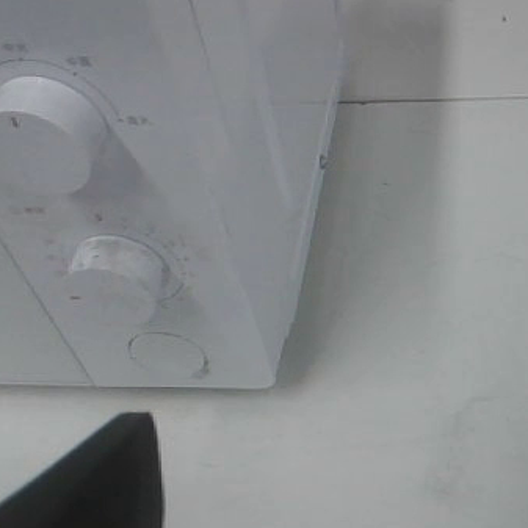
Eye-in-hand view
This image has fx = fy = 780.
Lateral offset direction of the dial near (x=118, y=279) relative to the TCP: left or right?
Easy: left.
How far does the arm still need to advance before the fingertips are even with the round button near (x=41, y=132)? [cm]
Looks like 14.9 cm.
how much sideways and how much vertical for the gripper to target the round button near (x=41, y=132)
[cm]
Needs 10.2 cm to the left and 2.3 cm up to point at the round button near (x=41, y=132).
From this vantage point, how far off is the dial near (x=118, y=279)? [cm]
It's about 30.2 cm away.
